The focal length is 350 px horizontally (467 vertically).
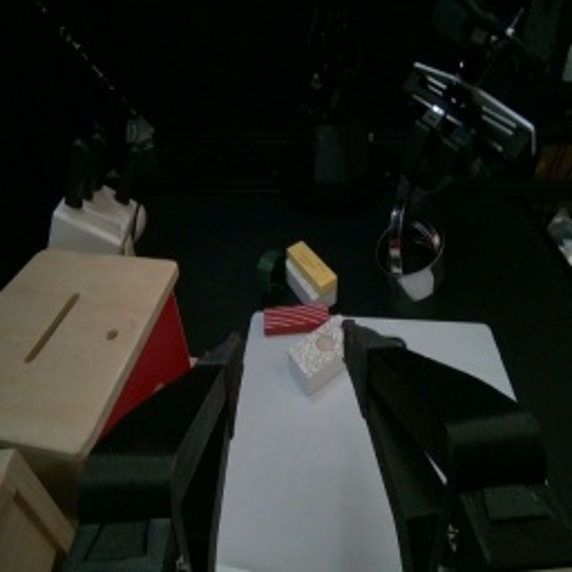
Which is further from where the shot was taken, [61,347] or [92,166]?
[92,166]

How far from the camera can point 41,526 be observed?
0.138 m

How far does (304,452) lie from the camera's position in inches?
8.82

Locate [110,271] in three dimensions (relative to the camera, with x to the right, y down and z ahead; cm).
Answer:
(-10.3, -0.8, 20.4)

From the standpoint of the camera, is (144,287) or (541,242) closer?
(144,287)

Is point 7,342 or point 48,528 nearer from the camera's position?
point 48,528

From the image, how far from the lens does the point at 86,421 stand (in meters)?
0.147

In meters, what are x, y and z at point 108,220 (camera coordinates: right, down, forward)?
(-0.115, -0.033, 0.223)

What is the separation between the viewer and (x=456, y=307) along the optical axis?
292 millimetres

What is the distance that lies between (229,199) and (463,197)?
0.263m

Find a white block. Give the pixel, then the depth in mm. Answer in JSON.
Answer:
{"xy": [311, 358], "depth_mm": 248}

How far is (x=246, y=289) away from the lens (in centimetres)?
31.4

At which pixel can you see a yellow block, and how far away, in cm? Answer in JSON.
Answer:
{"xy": [311, 273], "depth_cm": 28.6}

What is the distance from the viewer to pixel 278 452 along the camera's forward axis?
225mm

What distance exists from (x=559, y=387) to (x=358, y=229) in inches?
7.59

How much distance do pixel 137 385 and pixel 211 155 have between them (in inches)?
11.65

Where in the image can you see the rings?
(410, 251)

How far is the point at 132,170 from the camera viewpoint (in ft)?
0.770

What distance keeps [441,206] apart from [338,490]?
0.883 feet

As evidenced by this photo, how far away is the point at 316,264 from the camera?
11.51 inches
